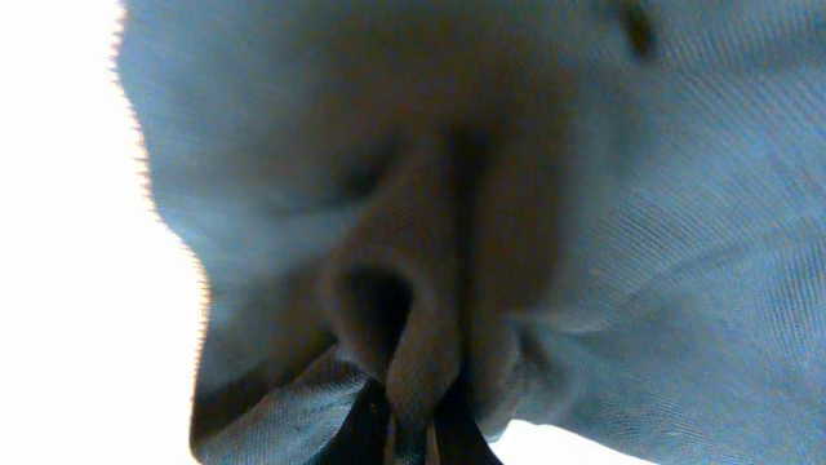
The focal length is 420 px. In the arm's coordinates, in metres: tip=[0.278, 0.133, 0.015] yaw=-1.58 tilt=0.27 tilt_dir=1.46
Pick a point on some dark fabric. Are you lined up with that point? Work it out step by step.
Dark fabric: at (488, 189)
Where the gripper would land: (434, 321)
Offset right in the image: about 0.011 m
Offset up in the image: about 0.038 m
Image right, in the arm's axes = (cos(yaw), sin(yaw)) = (cos(-1.58), sin(-1.58)) = (-0.009, -1.000)
Image up, in the arm's axes = (-sin(yaw), cos(yaw)) = (1.000, -0.009)
Move = offset right * image right + offset up * image up = 0.011 * (-0.009, -1.000) + 0.038 * (1.000, -0.009) = (0.038, -0.011) m
Goal = tip + move = (0.278, 0.133) + (0.038, -0.011) = (0.316, 0.122) m
Length of the move = sqrt(0.038^2 + (-0.011)^2) = 0.040 m
Lined up (within 0.02 m)? 0.040 >= 0.02, so no
